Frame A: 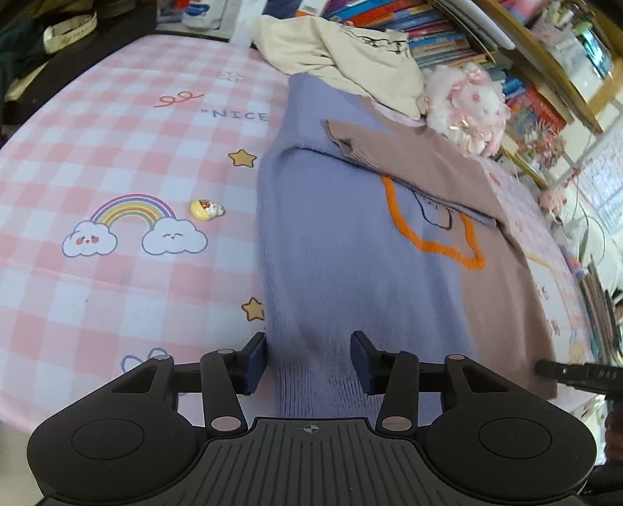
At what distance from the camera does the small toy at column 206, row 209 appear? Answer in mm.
~197 millimetres
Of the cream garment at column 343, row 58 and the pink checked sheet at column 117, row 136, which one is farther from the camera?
The cream garment
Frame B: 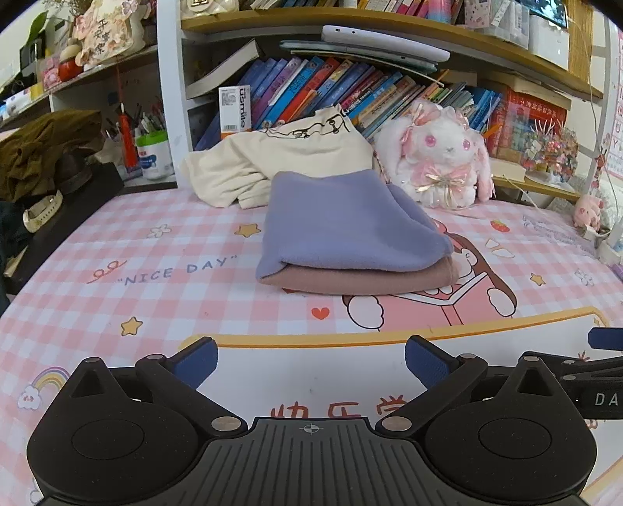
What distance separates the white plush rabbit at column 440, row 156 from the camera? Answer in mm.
~402 millimetres
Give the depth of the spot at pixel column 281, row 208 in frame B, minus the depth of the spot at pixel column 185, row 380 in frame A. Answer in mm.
232 millimetres
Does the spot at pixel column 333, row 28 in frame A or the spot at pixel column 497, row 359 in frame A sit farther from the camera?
The spot at pixel column 333, row 28 in frame A
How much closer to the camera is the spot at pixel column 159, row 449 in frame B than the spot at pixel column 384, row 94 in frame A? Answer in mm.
402 millimetres
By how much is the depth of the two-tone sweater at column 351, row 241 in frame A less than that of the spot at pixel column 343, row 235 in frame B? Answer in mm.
51 millimetres
